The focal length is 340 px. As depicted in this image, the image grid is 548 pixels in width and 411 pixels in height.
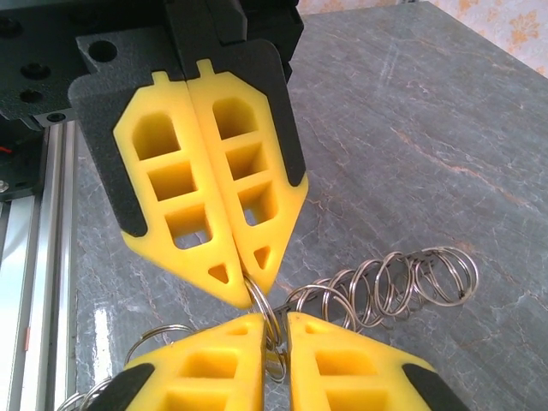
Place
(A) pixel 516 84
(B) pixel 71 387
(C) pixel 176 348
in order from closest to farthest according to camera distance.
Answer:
(C) pixel 176 348 < (B) pixel 71 387 < (A) pixel 516 84

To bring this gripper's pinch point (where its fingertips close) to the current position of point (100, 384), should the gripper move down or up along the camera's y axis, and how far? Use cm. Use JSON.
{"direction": "down", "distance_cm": 9.2}

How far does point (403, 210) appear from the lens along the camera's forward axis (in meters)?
0.356

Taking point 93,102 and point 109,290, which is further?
point 109,290

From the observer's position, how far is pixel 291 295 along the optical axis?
276 mm

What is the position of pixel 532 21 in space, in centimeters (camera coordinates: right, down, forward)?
(42.3, -30.0, 55.2)

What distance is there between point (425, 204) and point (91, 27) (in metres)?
0.352

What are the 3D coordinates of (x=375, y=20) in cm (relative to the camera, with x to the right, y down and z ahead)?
(19.3, -36.0, 65.4)

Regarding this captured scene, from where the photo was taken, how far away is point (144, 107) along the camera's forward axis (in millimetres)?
80

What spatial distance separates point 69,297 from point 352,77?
0.466 meters

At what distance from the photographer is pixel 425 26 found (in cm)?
64.5

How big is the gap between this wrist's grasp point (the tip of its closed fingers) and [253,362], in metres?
0.029

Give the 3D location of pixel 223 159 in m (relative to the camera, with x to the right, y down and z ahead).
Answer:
(-0.014, -0.011, 0.087)

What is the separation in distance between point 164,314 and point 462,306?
25.7 centimetres

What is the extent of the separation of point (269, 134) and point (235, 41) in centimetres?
2.6

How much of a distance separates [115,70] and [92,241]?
287 mm

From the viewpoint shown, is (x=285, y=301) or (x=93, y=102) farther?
(x=285, y=301)

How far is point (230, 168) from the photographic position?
0.095 metres

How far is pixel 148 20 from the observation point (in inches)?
3.36

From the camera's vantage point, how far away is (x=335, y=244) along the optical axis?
0.327 m

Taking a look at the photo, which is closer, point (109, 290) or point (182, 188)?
point (182, 188)

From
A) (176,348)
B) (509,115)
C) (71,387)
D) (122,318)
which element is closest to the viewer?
(176,348)

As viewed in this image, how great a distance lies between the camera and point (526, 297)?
0.979ft

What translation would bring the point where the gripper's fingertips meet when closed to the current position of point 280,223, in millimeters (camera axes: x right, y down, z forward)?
(0, -29, 3)

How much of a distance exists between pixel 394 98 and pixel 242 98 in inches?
17.92

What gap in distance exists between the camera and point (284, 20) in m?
0.124

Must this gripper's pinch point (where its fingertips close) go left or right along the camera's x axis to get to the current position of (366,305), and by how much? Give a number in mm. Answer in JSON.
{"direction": "right", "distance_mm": 73}
